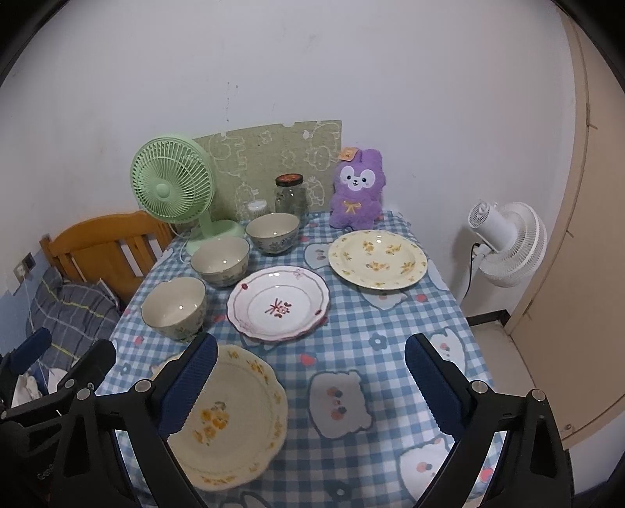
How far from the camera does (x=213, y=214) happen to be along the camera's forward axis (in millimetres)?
706

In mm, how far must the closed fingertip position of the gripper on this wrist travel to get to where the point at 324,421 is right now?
208

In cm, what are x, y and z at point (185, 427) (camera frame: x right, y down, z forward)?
(-17.1, 21.6, 24.3)

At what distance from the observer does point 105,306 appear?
0.737 metres

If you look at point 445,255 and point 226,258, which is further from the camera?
point 445,255

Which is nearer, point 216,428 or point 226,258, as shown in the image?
point 216,428

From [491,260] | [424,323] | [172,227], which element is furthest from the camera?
[172,227]

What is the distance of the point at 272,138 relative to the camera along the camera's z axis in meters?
0.577

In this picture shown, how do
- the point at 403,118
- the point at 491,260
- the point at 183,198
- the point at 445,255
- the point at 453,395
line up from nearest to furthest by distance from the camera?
the point at 453,395, the point at 183,198, the point at 403,118, the point at 491,260, the point at 445,255

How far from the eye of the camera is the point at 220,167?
2.024ft

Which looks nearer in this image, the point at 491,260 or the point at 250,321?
the point at 250,321

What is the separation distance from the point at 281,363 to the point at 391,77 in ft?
2.328

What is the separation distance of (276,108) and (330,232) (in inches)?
14.44

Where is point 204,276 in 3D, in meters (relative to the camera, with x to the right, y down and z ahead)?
(-0.198, 0.015, 0.419)

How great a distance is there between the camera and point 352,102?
20.40 inches

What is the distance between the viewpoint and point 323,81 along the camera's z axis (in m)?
0.480

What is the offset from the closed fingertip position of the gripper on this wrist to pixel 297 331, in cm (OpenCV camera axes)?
(-2.0, 5.6, 21.6)

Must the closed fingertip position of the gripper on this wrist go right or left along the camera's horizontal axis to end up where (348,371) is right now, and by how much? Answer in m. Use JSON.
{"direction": "right", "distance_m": 0.052}

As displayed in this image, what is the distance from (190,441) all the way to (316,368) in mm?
212

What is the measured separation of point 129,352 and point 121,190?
0.589 m

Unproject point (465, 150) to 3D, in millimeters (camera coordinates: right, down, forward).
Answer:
(490, -375, 581)

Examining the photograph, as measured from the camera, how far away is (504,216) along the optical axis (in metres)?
0.547

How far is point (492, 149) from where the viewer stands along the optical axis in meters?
0.565

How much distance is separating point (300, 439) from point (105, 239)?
3.171 ft

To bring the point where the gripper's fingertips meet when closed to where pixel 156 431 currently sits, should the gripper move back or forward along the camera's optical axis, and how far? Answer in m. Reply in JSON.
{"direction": "back", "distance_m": 0.085}

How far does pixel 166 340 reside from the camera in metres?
0.373

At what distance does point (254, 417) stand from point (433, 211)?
0.765 m
